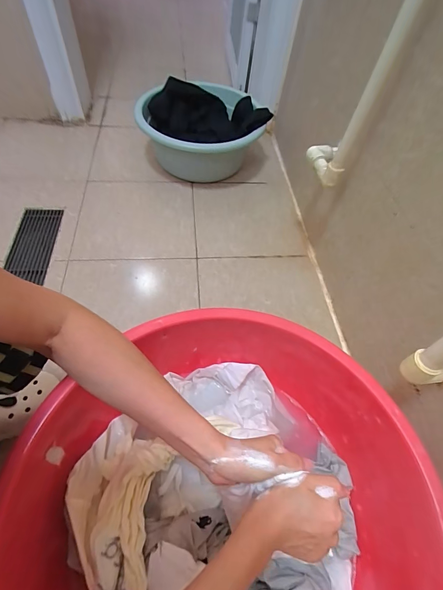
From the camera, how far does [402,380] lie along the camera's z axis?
51.2 centimetres

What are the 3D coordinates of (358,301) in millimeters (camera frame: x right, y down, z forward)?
(286, 14, 636)

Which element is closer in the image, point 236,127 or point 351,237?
point 351,237

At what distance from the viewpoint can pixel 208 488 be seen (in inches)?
18.32

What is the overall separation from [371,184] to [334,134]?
0.437 meters

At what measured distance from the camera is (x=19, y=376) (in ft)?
1.264

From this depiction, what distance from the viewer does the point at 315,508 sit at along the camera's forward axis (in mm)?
311

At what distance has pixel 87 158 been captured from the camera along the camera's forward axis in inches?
39.94

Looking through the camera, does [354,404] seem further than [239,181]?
No

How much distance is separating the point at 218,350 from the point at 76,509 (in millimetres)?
294

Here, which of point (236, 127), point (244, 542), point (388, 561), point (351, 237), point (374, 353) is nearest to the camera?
point (244, 542)

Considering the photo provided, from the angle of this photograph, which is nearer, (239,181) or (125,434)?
(125,434)

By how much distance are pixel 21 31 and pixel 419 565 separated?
1471 millimetres

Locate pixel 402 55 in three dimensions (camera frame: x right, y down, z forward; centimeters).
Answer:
(28.7, -38.1, 48.3)

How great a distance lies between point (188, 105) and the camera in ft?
2.850

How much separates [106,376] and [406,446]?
0.381 m

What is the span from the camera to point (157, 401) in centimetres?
34.2

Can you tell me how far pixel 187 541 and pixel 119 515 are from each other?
9.1 cm

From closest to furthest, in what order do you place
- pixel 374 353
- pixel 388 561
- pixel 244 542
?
pixel 244 542 < pixel 388 561 < pixel 374 353

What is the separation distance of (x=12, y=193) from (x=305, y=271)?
83.2cm

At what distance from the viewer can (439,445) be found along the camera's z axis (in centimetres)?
43.8

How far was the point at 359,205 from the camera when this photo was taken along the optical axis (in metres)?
0.626

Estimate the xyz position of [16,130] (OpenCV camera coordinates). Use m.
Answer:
(-0.679, -0.547, 1.009)
